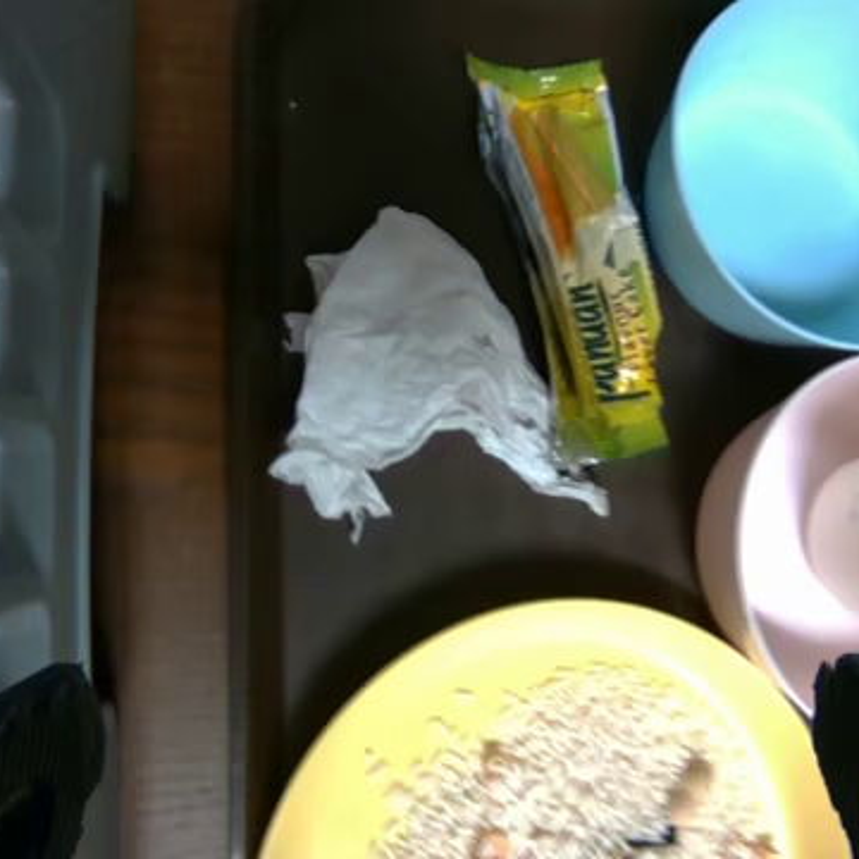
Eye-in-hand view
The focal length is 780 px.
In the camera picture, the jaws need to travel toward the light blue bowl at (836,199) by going up.
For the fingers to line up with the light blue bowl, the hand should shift 0.144 metres right.
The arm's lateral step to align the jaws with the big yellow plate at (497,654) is 0.016 metres right.
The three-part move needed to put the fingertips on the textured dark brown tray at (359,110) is 0.029 metres left, 0.055 metres up and 0.205 metres forward.
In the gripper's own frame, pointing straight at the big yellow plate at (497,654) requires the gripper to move down.
